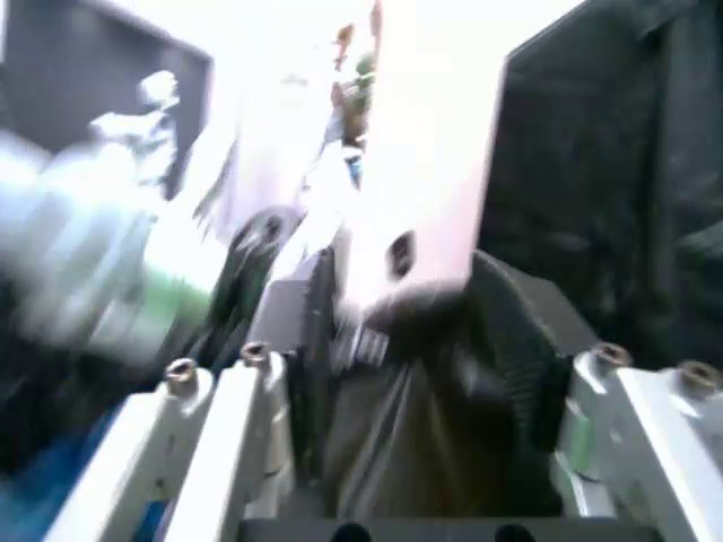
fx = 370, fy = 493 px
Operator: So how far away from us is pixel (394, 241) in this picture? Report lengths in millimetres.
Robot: approx. 696 millimetres
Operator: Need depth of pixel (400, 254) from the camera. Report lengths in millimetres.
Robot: approx. 682 millimetres
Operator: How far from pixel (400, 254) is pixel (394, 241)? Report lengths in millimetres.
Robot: approx. 26 millimetres
